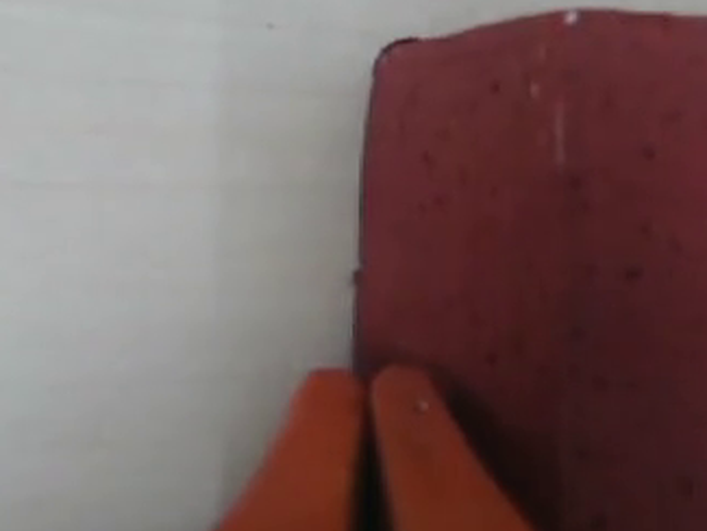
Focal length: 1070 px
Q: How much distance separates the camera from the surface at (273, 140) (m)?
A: 0.139 meters
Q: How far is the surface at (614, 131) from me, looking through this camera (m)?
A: 0.103 meters
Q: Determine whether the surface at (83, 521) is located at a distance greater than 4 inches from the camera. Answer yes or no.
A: yes
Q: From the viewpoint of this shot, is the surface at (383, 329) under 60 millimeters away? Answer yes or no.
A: no
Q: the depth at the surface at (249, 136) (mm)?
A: 137 millimeters
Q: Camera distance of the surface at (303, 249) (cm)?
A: 14.2 centimeters
